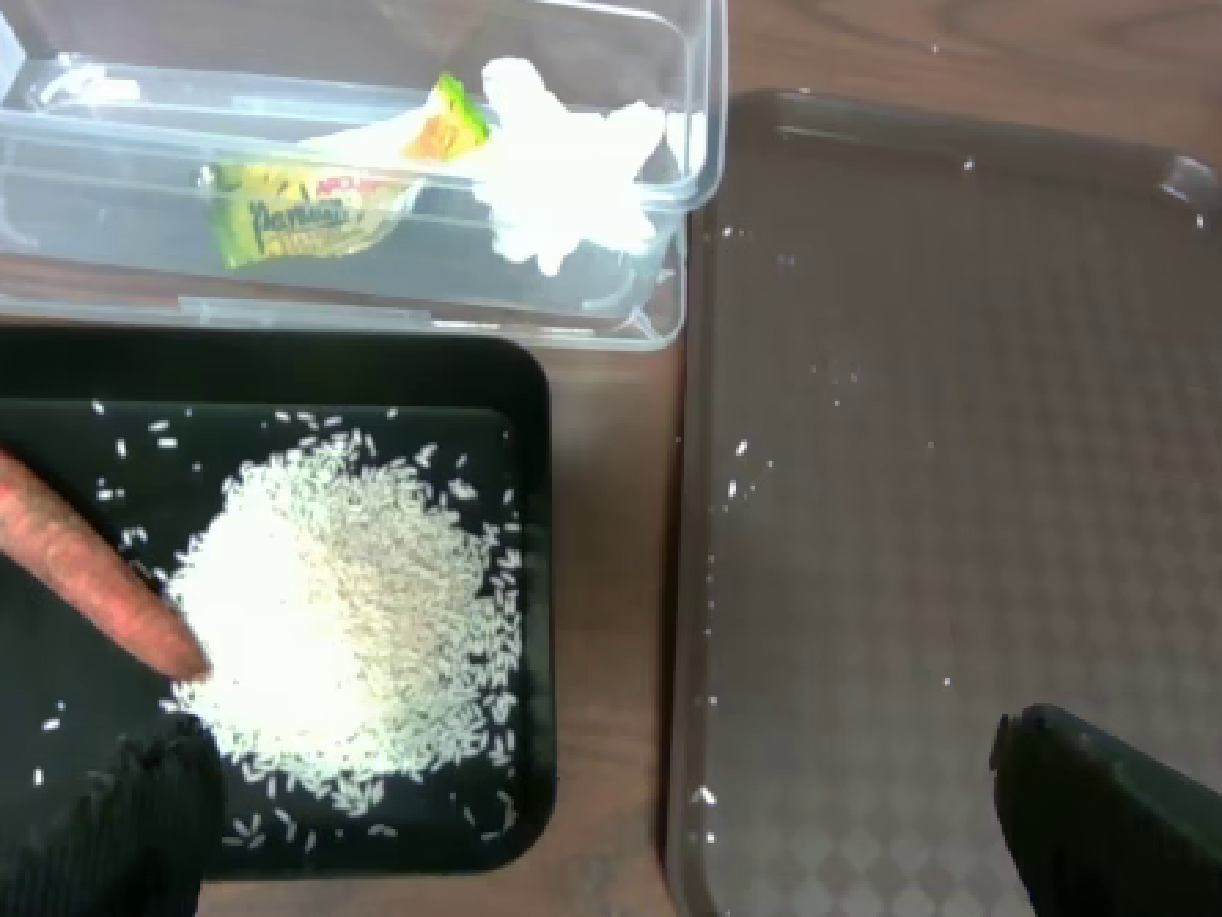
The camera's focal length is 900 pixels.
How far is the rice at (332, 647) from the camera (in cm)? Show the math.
True span ~ 11.9 cm
Opposite edges: (284, 773), (403, 466)
Span in pixels = sqrt((403 - 284)**2 + (773 - 466)**2) = 329 px
Depth = focal length * true span / span in pixels = 900 * 11.9 / 329 = 32.6 cm
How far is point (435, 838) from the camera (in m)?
0.296
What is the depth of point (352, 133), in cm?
42.1
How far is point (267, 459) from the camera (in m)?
0.349
